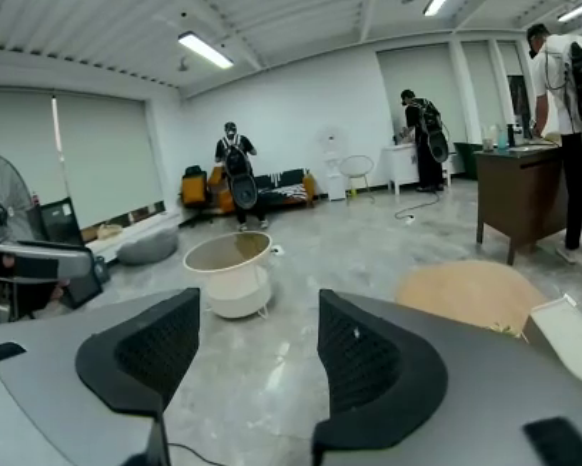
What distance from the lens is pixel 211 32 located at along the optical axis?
193.8 centimetres

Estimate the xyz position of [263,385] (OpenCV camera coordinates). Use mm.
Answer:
(-106, 729, 949)

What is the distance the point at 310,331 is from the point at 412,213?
2067mm

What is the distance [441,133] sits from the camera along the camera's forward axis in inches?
106.37

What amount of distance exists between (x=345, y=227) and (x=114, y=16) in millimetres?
3583

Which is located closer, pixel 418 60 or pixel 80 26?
pixel 80 26

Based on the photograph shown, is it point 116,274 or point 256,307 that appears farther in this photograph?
point 116,274

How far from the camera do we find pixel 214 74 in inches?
128.74

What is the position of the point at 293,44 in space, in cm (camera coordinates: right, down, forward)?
(15.8, -316.7, 282.3)

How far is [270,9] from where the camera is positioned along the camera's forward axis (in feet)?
5.773

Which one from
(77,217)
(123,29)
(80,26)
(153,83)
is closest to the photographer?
(80,26)

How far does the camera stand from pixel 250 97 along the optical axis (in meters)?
3.514

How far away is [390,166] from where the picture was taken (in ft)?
11.323

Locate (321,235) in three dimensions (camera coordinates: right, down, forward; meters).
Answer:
(0.349, 0.036, 2.491)

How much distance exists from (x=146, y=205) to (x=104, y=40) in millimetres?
2665

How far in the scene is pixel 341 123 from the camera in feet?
11.321

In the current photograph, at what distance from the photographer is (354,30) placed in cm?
258.3

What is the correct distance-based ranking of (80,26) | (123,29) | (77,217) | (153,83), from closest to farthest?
1. (80,26)
2. (123,29)
3. (77,217)
4. (153,83)

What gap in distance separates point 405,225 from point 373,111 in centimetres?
223.4

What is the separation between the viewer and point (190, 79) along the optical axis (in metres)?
3.154

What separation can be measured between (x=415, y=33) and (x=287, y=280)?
4392 millimetres

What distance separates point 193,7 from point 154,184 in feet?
9.716
